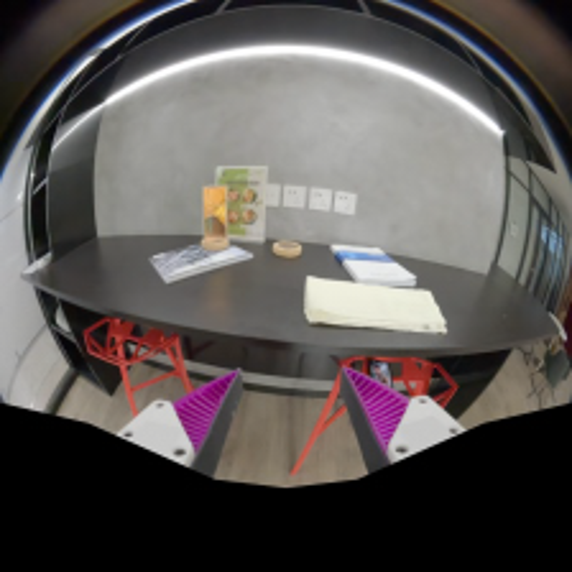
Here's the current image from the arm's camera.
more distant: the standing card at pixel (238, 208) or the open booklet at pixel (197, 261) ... The standing card.
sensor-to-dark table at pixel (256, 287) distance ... 56.6 cm.
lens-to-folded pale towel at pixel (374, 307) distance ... 48.6 cm.
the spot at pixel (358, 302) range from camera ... 50.2 cm.
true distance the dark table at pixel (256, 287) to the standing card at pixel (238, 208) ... 42.3 cm.
